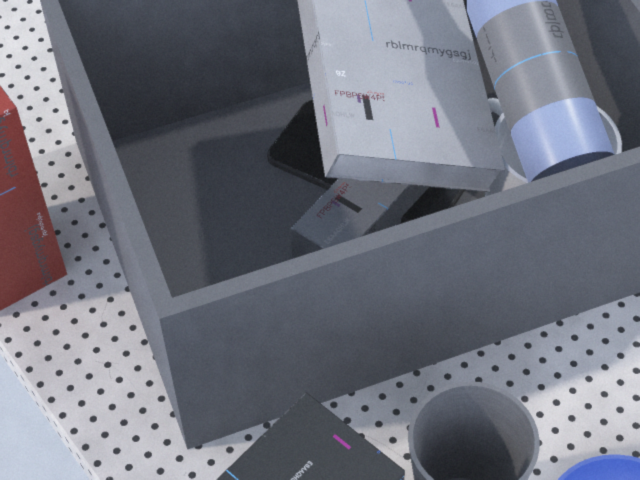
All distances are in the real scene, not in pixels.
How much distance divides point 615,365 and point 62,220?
438 millimetres

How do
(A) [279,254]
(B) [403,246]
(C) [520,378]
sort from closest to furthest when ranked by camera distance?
(B) [403,246] < (C) [520,378] < (A) [279,254]

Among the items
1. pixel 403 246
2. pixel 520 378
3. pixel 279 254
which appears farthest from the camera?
pixel 279 254

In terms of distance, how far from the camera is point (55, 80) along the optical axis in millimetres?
1141

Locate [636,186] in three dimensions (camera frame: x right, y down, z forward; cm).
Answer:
(20.8, -3.5, 88.2)

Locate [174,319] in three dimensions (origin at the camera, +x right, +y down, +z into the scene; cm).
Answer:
(-8.7, 4.8, 80.3)

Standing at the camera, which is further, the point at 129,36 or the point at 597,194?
the point at 129,36

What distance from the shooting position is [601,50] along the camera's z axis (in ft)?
3.330

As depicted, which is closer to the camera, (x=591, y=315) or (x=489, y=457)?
(x=489, y=457)

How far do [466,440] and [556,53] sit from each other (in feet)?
0.866

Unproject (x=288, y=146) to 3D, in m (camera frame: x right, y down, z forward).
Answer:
(-0.025, -0.075, 1.079)

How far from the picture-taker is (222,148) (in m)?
1.090

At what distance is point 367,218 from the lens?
0.997 metres

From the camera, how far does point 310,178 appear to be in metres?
1.061

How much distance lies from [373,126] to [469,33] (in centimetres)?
13.7

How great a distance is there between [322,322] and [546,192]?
0.166 metres

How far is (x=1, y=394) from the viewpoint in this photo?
1787mm

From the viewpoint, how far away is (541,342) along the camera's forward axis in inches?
38.59

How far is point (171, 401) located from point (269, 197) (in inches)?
7.90

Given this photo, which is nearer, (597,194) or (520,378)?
(597,194)

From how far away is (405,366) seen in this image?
95.8 cm

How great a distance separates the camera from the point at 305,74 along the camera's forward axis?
3.677 feet

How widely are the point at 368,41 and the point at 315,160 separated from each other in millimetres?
140
